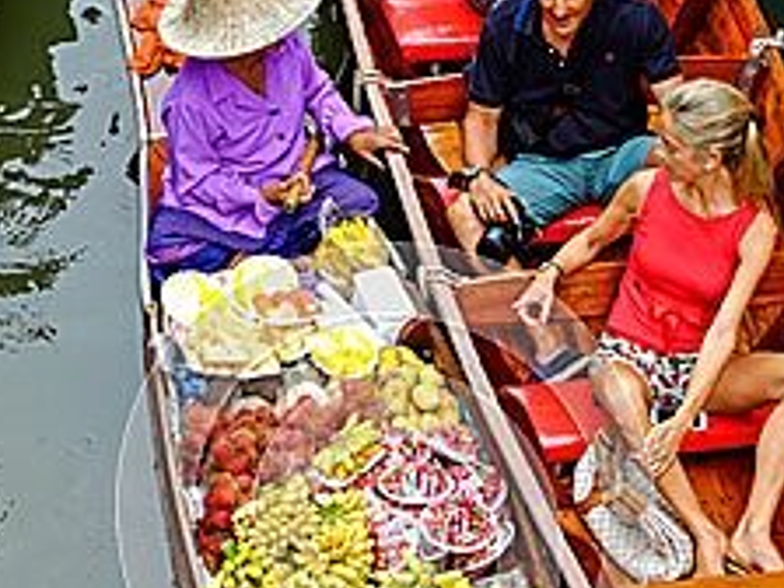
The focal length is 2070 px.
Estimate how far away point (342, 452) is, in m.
5.777
